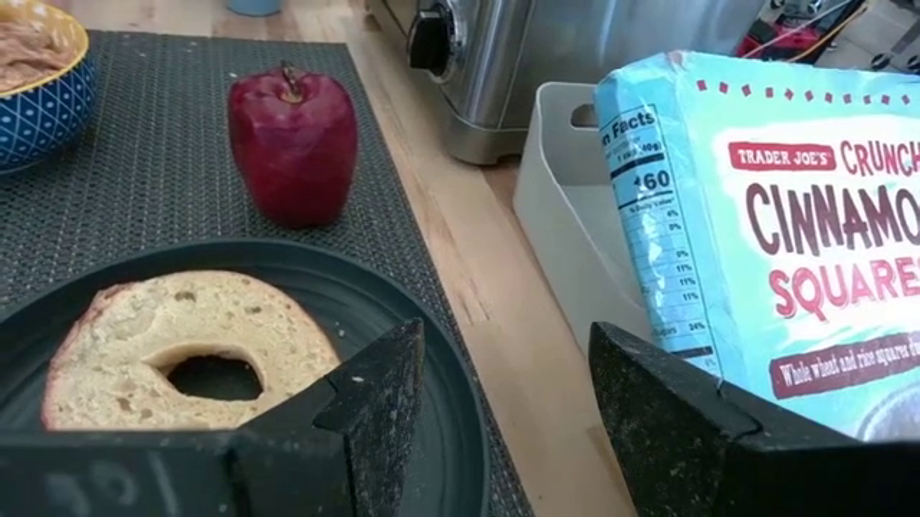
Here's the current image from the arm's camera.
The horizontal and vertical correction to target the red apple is 3.6 inches to the left and 1.6 inches up.
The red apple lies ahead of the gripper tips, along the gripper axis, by 5.0 inches.
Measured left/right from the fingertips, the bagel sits 5.0 inches to the left.
